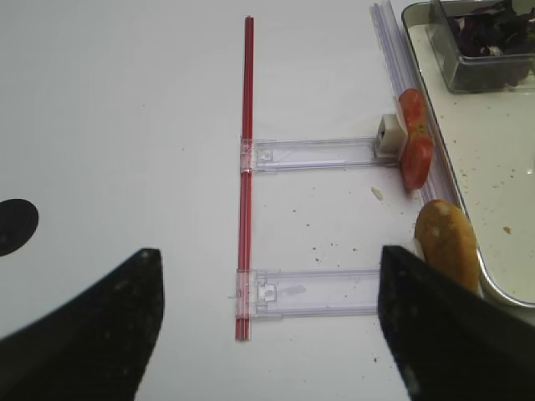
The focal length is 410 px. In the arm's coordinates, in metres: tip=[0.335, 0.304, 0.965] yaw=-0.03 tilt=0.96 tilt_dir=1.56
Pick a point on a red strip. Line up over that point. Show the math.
Red strip: pixel (245, 167)
Going straight down, the gripper lands at: (274, 381)
Gap right in the image ≈ -0.026 m
Gap up in the image ≈ 0.188 m
Image right, in the arm's axes = (cos(yaw), sin(yaw)) = (cos(-0.03), sin(-0.03)) = (1.000, -0.030)
Image up, in the arm's axes = (-sin(yaw), cos(yaw)) = (0.030, 1.000)
Move = gap right · image right + gap up · image up = -0.026 · (1.000, -0.030) + 0.188 · (0.030, 1.000) = (-0.020, 0.189) m
Target = tip + move = (0.335, 0.304) + (-0.020, 0.189) = (0.315, 0.493) m
Distance to move = √((-0.020)² + 0.189²) = 0.190 m
Lined up already (within 0.02 m)? 0.190 ≥ 0.02, so no
